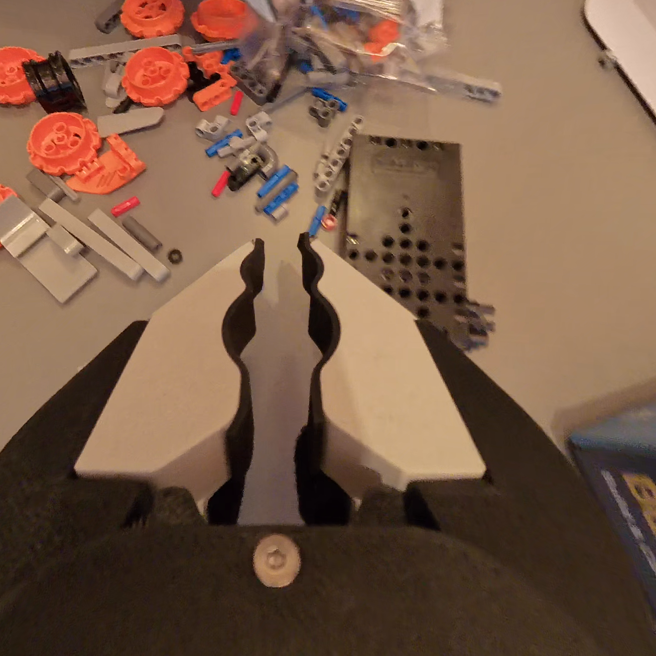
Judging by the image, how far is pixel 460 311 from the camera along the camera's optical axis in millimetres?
189

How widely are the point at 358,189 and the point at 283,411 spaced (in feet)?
0.37

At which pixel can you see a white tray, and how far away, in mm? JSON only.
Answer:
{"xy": [634, 50], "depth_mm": 261}

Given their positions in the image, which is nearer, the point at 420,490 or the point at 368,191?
the point at 420,490

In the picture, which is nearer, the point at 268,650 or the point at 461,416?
the point at 268,650

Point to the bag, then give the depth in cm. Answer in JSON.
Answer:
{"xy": [374, 18], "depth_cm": 21.6}

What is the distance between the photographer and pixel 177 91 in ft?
0.71

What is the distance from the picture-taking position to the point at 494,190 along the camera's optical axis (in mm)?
232

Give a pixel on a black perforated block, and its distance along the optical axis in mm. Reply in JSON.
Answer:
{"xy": [405, 217], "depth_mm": 200}

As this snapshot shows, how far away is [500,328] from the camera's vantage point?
0.21 m

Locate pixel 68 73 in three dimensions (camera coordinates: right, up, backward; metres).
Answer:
(-0.153, 0.150, -0.206)

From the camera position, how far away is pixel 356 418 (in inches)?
2.96

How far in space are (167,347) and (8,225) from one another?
172 mm

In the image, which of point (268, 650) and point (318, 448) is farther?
point (318, 448)

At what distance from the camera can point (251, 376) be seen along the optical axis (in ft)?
0.64

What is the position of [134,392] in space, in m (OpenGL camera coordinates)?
(-0.037, -0.012, -0.074)

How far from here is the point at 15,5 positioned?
228 mm

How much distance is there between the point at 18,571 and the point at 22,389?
168mm

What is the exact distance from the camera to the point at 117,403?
7.2 cm

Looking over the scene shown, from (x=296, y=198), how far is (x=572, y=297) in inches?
6.00
